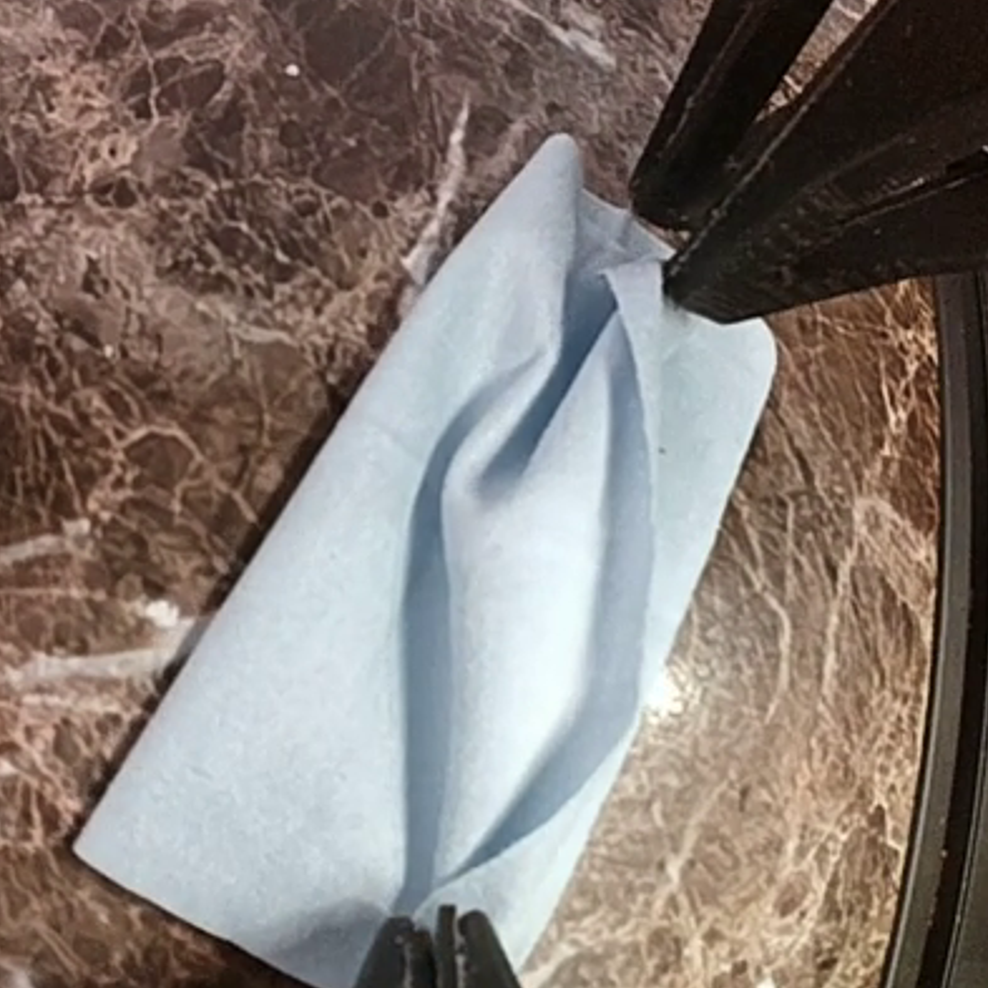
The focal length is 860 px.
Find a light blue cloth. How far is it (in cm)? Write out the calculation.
Location: (395, 725)
Endpoints: (302, 486), (642, 697)
Span in pixels = sqrt((642 - 302)**2 + (697 - 486)**2) = 400 px
Real span ~ 5.5 cm
Depth = focal length * real span / span in pixels = 860 * 5.5 / 400 = 11.8 cm
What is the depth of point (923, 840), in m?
0.133
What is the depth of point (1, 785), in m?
0.098
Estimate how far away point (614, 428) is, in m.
0.126
